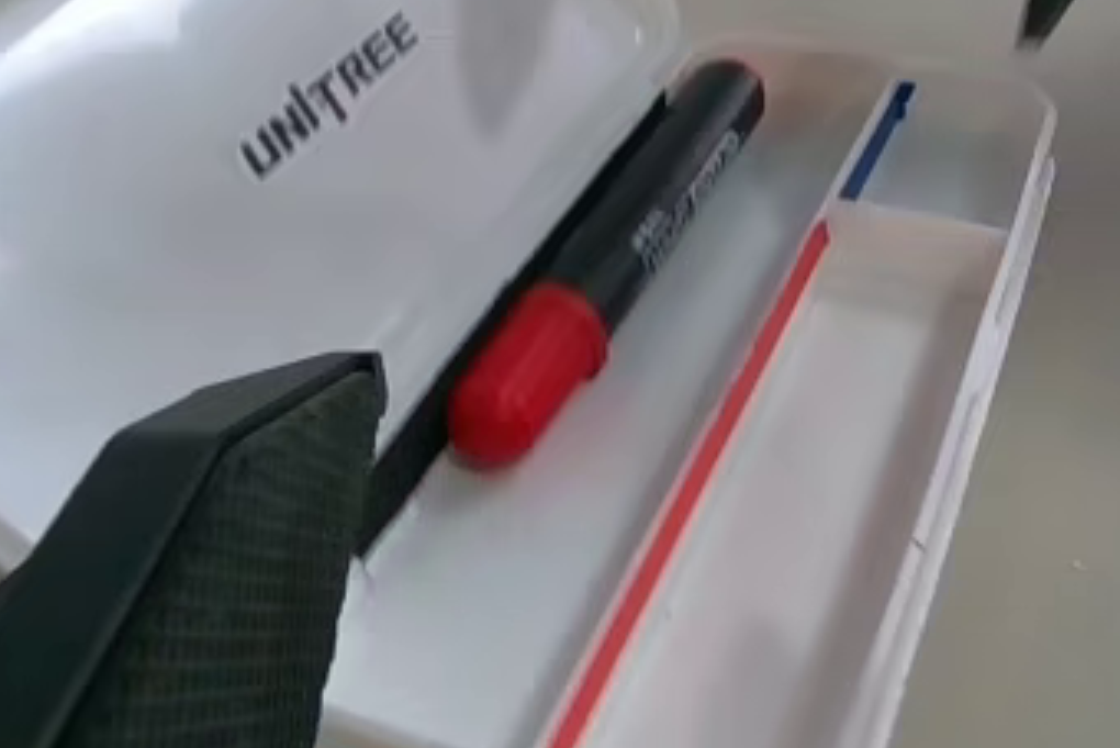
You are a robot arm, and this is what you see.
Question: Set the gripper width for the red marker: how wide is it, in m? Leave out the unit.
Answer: 0.018

